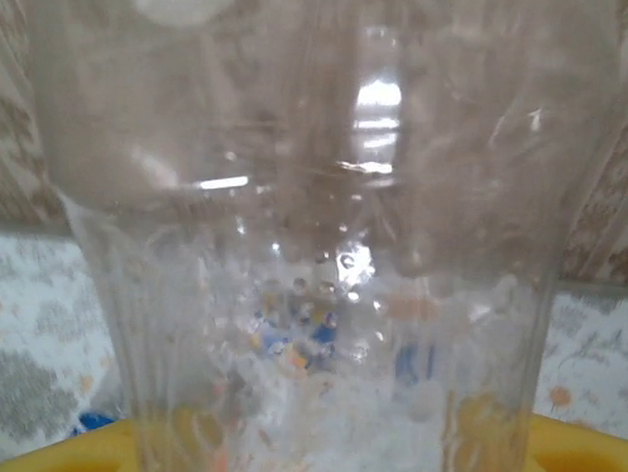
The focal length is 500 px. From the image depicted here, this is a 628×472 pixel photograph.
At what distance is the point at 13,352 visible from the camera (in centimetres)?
52.4

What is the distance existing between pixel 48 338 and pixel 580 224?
1.905 feet

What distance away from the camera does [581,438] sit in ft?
0.23

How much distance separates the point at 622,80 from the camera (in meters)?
0.39

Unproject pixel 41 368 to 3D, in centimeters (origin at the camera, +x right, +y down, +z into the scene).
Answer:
(-28.2, 13.7, 51.0)

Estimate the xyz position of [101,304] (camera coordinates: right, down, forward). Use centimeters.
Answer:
(-23.2, 7.5, 54.1)

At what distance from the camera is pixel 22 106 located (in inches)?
20.59

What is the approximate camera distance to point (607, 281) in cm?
56.4

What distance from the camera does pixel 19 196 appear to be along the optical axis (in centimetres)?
64.0

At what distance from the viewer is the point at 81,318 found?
21.61 inches

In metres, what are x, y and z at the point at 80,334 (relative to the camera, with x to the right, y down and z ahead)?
(-0.253, 0.107, 0.534)

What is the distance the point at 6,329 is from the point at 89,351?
0.345 feet

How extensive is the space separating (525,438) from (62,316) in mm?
573

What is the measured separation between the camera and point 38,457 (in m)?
0.07

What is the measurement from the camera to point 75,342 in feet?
1.73
